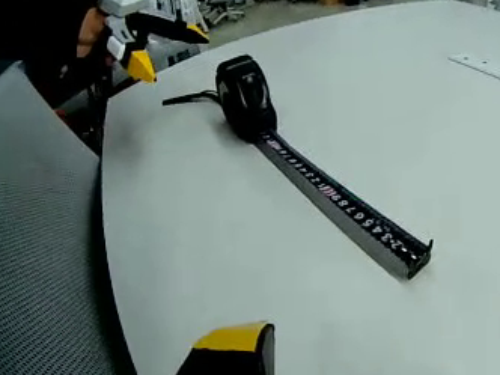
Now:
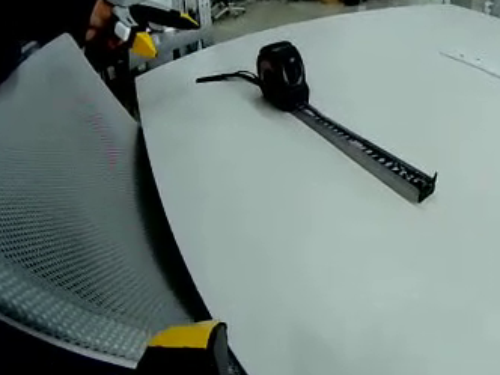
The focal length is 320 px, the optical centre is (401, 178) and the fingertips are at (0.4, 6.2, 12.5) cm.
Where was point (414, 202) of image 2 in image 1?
[402, 278]
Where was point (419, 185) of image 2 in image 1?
[407, 259]
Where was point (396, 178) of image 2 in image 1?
[378, 245]
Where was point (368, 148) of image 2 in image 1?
[343, 197]
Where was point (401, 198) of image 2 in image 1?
[385, 271]
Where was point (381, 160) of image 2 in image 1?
[359, 216]
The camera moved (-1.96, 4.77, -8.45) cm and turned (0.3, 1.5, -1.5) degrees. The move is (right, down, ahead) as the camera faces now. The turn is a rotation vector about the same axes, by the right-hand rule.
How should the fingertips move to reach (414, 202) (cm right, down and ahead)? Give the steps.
In image 1: (402, 278)
Lens distortion: small
With the camera's turn undone = (402, 278) rotated by (-0.3, -1.5, 1.5) degrees = (391, 280)
Shift in y = 280 - 202 = 78 px
Pixels from centre = 280 - 178 = 102 px
Depth = (focal length * move down - pixels from centre * move ahead) / shift = (320 * 4.77 - 102 * (-8.45)) / 78 = (1526.4 - (-861.9)) / 78 = 2388.3 / 78 = 30.6 cm
Right of the camera = (x - centre x) * depth / focal length = (414 - 401) * 30.6 / 320 = 1.2 cm
Down from the camera = (y - centre y) * depth / focal length = (202 - 178) * 30.6 / 320 = 2.3 cm
Offset = (right, down, depth) - fingertips = (1.2, 2.3, 30.6) - (0.4, 6.2, 12.5) = (0.8, -3.9, 18.1) cm
If I closed now, would that point be between the fingertips? no
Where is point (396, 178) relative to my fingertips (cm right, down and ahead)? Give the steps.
In image 1: (378, 245)
Lens distortion: small
With the camera's turn undone = (378, 245) rotated by (-0.3, -1.5, 1.5) degrees = (368, 246)
Shift in y = 246 - 178 = 68 px
Pixels from centre = 246 - 178 = 68 px
Depth = (focal length * move down - pixels from centre * move ahead) / shift = (320 * 4.77 - 68 * (-8.45)) / 68 = (1526.4 - (-574.6)) / 68 = 2101 / 68 = 30.9 cm
Right of the camera = (x - centre x) * depth / focal length = (396 - 401) * 30.9 / 320 = -0.5 cm
Down from the camera = (y - centre y) * depth / focal length = (178 - 178) * 30.9 / 320 = 0.0 cm
Offset = (right, down, depth) - fingertips = (-0.5, 0.0, 30.9) - (0.4, 6.2, 12.5) = (-0.9, -6.2, 18.4) cm
If I closed now, would that point be between the fingertips? no
